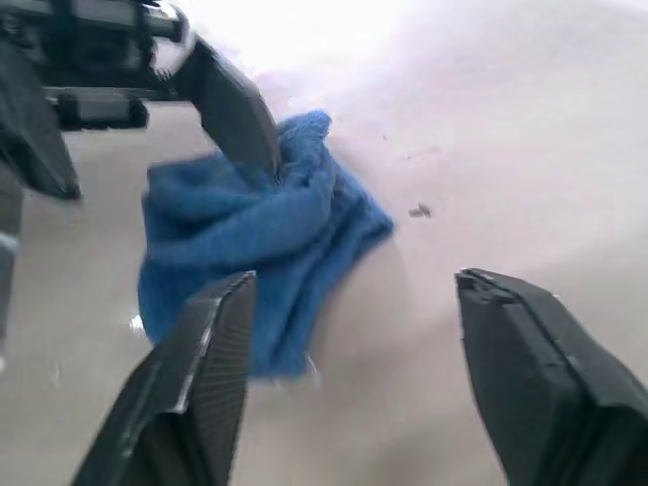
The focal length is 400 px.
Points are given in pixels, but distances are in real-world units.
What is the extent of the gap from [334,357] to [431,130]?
12.0 cm

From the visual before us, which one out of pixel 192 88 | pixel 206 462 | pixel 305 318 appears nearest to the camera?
pixel 206 462

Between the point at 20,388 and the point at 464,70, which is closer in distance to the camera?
the point at 20,388

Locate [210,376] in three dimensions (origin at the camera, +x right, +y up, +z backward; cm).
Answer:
(-1.8, -2.2, -6.6)

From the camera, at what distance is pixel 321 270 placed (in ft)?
0.468

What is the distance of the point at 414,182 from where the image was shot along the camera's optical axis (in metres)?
0.172

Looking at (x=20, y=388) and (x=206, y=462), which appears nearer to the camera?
(x=206, y=462)

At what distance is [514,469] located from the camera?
69 millimetres

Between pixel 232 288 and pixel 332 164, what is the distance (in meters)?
0.084

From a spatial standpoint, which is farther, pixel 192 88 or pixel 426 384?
pixel 192 88

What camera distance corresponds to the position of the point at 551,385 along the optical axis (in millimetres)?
60

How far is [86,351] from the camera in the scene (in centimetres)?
15.1

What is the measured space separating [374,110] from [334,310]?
11.6 centimetres

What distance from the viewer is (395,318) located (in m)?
0.134

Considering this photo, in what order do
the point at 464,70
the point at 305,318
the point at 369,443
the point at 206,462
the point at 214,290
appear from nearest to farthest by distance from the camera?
the point at 206,462 → the point at 214,290 → the point at 369,443 → the point at 305,318 → the point at 464,70

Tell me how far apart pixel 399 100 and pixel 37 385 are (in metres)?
0.204

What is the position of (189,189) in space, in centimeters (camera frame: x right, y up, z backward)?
(-5.0, 2.0, -15.4)

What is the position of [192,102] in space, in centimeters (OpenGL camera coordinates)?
(-5.3, 5.9, -16.8)

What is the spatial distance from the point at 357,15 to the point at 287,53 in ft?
0.191

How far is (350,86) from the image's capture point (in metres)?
0.224

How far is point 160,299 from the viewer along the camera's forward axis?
13.5 centimetres

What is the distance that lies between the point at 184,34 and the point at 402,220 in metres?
0.122

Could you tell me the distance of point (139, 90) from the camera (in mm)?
163
